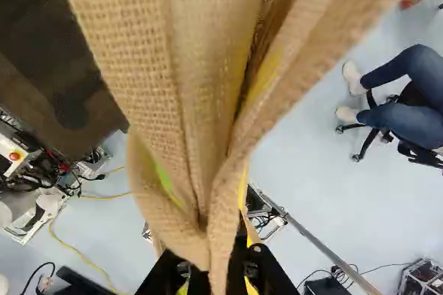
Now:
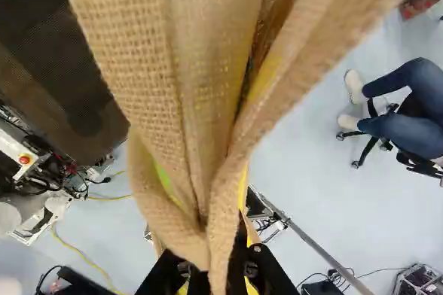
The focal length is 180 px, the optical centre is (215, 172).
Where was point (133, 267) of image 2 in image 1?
[132, 266]
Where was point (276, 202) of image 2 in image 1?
[276, 197]
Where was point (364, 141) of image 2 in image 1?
[364, 133]
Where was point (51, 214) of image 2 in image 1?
[43, 211]
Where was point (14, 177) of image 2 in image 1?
[5, 174]
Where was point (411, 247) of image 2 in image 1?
[416, 242]
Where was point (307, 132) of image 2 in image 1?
[305, 126]
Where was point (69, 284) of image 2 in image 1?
[69, 284]
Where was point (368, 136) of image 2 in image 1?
[368, 128]
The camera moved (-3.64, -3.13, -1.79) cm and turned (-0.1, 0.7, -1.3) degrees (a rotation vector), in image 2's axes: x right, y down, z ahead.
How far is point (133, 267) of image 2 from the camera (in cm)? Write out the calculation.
Match in image 1: (132, 266)
Lens distortion: small
With the camera's turn undone = (132, 266) rotated by (0.1, -0.7, 1.3) degrees = (127, 264)
Disparity in x = 127 − 133 = -6 px, too small to triangulate
Depth by eye ≈ 144.7 cm
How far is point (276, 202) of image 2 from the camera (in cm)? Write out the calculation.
Match in image 1: (276, 197)
Lens distortion: small
With the camera's turn undone = (276, 197) rotated by (0.1, -0.7, 1.3) degrees = (273, 198)
Disparity in y = 198 − 202 = -4 px, too small to triangulate
Depth by eye ≈ 157.0 cm
